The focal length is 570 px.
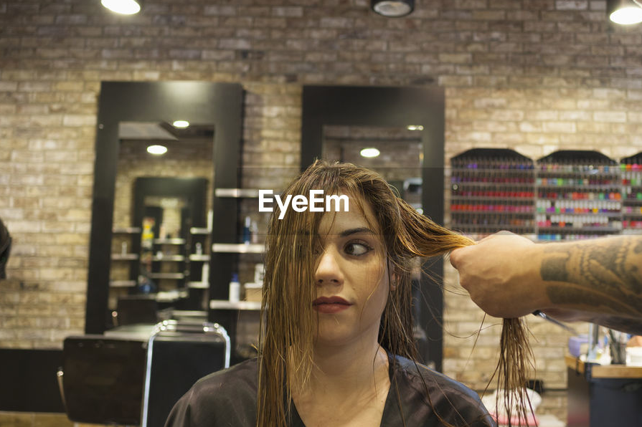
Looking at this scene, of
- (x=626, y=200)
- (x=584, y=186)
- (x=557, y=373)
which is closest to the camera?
(x=626, y=200)

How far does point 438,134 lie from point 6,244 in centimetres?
340

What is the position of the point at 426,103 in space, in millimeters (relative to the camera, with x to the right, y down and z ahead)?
(847, -883, 4460)

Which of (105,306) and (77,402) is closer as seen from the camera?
(77,402)

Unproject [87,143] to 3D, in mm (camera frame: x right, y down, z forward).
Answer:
(-1911, -581, 4868)

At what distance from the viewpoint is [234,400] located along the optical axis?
3.92 feet

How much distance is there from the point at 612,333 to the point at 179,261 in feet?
10.5

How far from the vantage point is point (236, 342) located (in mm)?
4336

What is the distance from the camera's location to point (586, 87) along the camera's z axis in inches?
177

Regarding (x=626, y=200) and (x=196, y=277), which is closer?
(x=626, y=200)

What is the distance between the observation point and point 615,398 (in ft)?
10.0

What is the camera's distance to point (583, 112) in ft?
14.7

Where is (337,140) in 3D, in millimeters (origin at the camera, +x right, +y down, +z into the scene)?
(137, -589, 4523)

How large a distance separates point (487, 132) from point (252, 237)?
2069 millimetres

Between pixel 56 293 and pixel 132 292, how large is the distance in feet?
2.13

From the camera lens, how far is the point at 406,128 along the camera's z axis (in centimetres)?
444

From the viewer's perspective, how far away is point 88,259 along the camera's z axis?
15.7 ft

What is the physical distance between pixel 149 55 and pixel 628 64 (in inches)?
157

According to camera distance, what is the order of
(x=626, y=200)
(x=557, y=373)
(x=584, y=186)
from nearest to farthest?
(x=626, y=200), (x=584, y=186), (x=557, y=373)

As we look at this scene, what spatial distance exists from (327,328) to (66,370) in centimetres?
296

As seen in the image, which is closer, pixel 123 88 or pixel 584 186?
pixel 584 186

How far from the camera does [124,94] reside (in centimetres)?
472

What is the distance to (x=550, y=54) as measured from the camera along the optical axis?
4525mm
